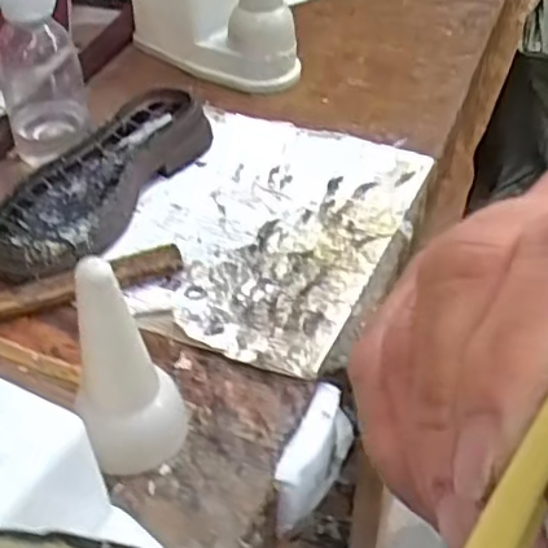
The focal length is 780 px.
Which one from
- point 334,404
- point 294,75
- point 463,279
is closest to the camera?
point 463,279

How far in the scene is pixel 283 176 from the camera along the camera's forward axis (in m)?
0.687

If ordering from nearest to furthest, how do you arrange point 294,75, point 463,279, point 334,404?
point 463,279
point 334,404
point 294,75

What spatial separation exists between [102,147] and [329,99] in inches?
9.64

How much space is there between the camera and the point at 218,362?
526mm

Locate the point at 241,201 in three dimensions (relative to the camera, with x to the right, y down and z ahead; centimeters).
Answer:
(-2.8, -6.2, 66.3)

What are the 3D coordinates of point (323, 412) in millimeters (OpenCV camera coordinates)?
(32, 90, 504)

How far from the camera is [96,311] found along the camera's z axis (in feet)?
1.321

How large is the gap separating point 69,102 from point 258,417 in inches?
14.47

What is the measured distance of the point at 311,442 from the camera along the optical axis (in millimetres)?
490

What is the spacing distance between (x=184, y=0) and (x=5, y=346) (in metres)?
0.430

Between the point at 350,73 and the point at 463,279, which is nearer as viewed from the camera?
the point at 463,279

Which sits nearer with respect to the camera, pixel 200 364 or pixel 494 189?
pixel 200 364

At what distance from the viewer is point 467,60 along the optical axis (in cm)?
84.6

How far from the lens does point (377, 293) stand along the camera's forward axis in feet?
1.885

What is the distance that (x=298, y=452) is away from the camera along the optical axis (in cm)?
48.2

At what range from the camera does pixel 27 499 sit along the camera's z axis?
0.331 m

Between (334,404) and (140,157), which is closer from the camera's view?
(334,404)

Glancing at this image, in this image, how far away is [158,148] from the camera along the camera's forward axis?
681mm

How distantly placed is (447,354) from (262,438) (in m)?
0.371

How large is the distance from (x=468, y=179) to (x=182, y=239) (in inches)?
14.29

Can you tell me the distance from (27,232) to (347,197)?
10.44 inches

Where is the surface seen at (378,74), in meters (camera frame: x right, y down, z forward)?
(0.108, -0.206, 0.811)
